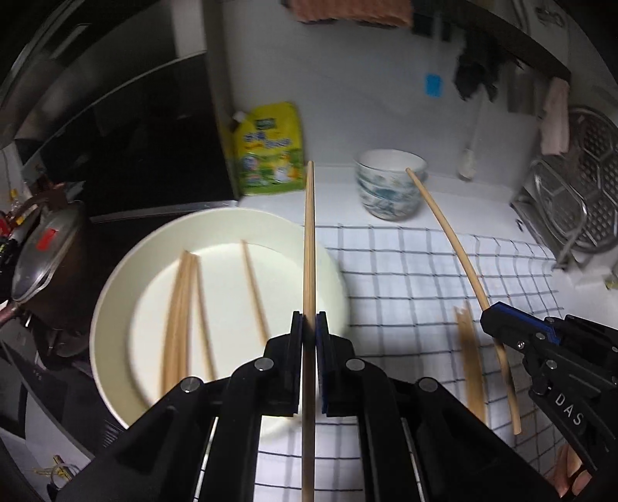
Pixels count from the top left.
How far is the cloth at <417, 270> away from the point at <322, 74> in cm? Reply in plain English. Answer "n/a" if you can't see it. ~35.8 centimeters
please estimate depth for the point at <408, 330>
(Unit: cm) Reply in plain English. Roughly 26.2 centimeters.
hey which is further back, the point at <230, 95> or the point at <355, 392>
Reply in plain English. The point at <230, 95>.
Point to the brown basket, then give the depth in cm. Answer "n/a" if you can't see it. n/a
